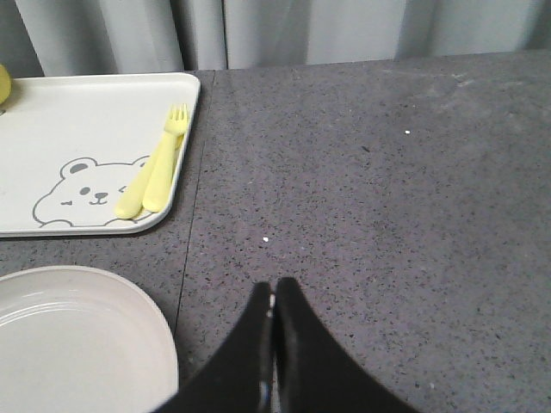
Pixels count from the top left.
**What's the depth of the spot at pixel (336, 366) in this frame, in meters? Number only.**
0.073

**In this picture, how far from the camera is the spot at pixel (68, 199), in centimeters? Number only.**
39.9

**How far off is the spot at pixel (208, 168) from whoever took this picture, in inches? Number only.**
16.9

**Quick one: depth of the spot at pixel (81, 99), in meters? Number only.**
0.535

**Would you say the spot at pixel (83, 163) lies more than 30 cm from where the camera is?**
Yes

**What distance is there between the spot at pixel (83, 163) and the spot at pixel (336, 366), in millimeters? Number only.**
422

